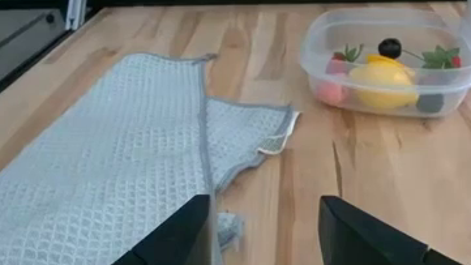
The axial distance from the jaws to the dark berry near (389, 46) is thirty-eight centimetres.
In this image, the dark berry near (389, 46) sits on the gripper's right.
